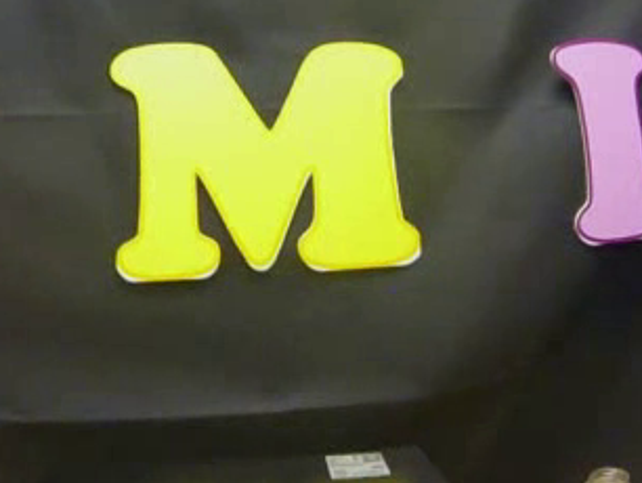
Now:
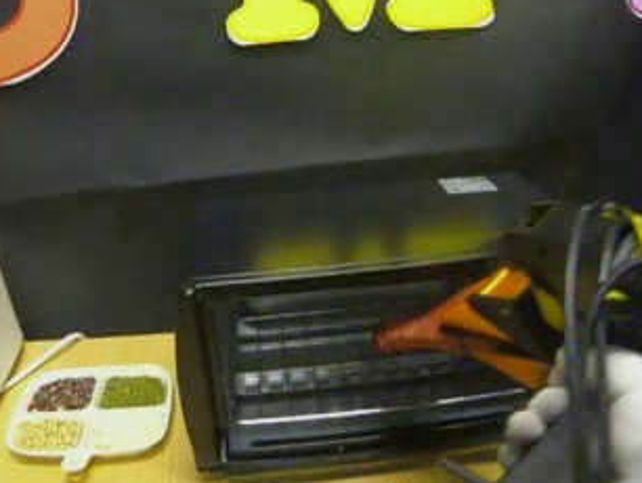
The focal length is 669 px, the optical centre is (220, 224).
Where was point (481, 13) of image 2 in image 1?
[405, 250]
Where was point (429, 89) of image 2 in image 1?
[338, 332]
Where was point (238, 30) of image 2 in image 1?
[128, 264]
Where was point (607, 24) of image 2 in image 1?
[549, 253]
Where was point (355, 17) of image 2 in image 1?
[261, 255]
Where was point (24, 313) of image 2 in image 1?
out of view
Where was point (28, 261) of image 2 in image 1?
out of view
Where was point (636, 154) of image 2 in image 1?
[577, 392]
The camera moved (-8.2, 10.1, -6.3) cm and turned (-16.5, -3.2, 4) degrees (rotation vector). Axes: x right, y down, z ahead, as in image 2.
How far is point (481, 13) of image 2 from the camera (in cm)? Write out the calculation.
Match in image 1: (405, 250)
Lens distortion: too large to triangulate
Depth ≈ 74.1 cm
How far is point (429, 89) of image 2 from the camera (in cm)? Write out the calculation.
Match in image 1: (338, 332)
Lens distortion: too large to triangulate
Depth ≈ 75.6 cm
